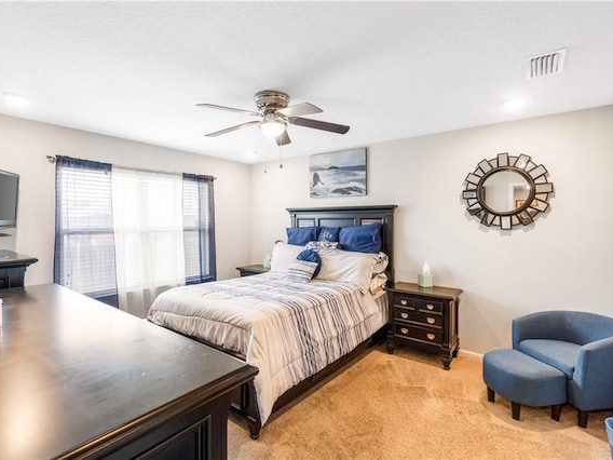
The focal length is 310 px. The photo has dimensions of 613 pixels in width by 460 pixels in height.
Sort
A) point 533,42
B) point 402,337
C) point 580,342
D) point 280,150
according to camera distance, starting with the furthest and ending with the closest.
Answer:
point 280,150, point 402,337, point 580,342, point 533,42

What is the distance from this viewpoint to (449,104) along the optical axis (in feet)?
8.72

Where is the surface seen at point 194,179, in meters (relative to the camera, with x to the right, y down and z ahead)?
(-1.63, -0.74, 4.56)

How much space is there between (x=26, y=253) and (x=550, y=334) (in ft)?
16.4

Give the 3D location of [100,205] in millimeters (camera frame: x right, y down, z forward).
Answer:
(-2390, -283, 3648)

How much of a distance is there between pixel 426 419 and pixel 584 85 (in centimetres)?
276

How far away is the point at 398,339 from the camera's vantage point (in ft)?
11.0

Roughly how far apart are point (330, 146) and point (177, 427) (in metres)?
3.79

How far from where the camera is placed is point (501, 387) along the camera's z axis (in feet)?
7.49

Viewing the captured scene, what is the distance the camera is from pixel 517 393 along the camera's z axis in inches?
85.9

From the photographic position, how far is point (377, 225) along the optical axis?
3743 mm

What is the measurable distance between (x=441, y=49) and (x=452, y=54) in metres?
0.11

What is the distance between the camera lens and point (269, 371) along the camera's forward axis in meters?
2.10

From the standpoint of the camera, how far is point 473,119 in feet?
9.91

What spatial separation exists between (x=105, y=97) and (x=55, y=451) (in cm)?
279

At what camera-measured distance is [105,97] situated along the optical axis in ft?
8.53

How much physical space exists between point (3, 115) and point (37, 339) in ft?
9.89

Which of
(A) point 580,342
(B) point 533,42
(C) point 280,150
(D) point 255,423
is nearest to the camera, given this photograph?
(B) point 533,42

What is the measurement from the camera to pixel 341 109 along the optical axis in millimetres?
2823

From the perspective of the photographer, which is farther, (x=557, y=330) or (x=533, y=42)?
(x=557, y=330)

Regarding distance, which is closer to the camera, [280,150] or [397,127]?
[397,127]

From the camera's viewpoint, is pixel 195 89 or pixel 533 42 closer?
pixel 533 42

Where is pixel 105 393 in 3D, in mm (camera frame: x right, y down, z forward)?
(-511, 416, 796)
